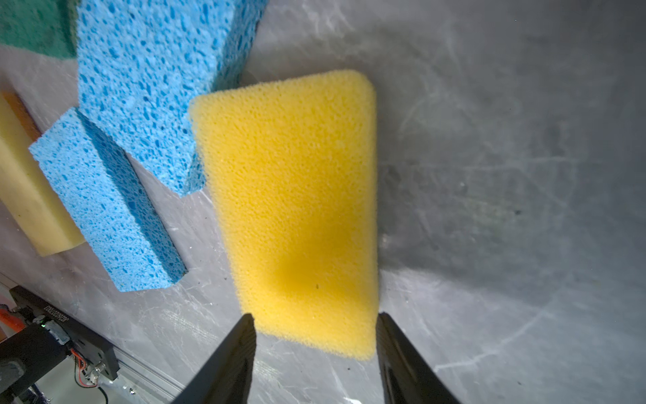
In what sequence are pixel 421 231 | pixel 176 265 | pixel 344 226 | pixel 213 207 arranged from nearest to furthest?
pixel 344 226
pixel 421 231
pixel 213 207
pixel 176 265

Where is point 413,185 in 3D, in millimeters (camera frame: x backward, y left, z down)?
(-95, -41, -4)

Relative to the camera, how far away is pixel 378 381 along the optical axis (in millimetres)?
143

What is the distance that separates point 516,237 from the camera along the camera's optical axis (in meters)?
0.09

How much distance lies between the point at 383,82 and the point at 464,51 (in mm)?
27

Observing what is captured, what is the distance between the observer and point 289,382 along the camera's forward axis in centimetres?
17.8

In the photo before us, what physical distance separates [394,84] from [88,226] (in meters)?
0.23

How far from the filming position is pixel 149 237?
0.504 ft

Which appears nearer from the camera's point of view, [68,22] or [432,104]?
[432,104]

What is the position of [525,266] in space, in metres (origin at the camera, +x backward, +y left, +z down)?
(-0.091, -0.084, 0.027)

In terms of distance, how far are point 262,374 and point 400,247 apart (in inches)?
6.45

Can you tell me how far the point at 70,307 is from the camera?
29.3cm

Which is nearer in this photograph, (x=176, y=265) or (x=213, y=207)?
(x=213, y=207)

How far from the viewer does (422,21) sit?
0.08 m

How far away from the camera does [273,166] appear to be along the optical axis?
0.08 m

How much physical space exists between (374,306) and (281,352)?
114 millimetres

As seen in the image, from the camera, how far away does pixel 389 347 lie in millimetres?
77
